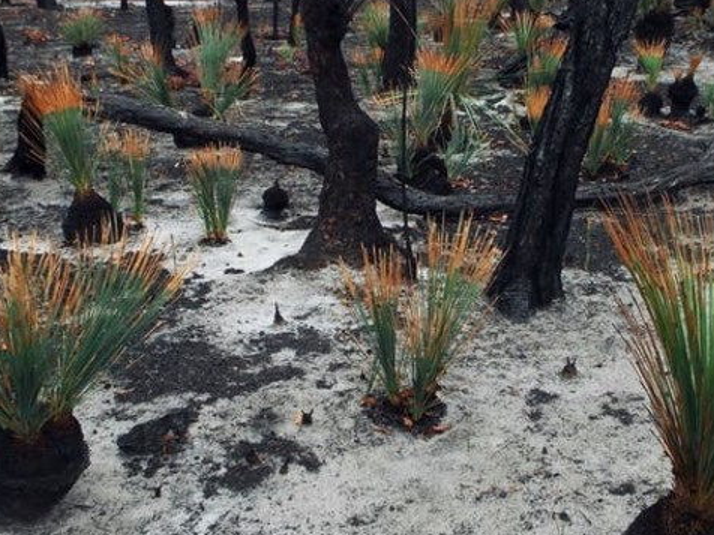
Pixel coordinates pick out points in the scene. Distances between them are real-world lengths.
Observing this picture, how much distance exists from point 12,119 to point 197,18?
1597 millimetres

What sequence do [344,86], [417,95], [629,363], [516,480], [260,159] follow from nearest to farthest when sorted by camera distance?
[516,480], [629,363], [344,86], [417,95], [260,159]

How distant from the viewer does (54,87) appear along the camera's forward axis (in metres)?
3.86

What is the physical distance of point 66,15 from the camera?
1185 centimetres

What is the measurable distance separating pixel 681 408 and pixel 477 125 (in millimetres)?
4239

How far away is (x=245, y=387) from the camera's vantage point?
8.36ft

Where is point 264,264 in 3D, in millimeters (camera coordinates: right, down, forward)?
(-413, -11, 3529)

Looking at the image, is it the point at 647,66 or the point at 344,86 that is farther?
the point at 647,66

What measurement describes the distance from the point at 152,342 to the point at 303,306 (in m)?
0.59

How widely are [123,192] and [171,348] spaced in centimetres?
158

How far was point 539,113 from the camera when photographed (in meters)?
4.55

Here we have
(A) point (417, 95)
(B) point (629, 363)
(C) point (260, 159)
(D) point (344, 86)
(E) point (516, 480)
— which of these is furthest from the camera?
(C) point (260, 159)

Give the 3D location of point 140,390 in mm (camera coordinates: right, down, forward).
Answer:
(-706, 404, 2560)

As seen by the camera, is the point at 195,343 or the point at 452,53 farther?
the point at 452,53

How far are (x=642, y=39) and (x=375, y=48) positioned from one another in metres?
3.00

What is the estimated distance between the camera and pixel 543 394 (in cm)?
244

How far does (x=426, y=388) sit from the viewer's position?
7.49 ft

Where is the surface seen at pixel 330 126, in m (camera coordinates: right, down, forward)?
(-0.11, -0.61, 3.40)

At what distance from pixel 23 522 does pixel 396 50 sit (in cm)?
472

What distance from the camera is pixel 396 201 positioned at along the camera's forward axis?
3891 mm

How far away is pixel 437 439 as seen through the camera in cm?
225

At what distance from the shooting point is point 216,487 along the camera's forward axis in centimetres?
207

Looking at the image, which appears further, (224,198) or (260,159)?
(260,159)
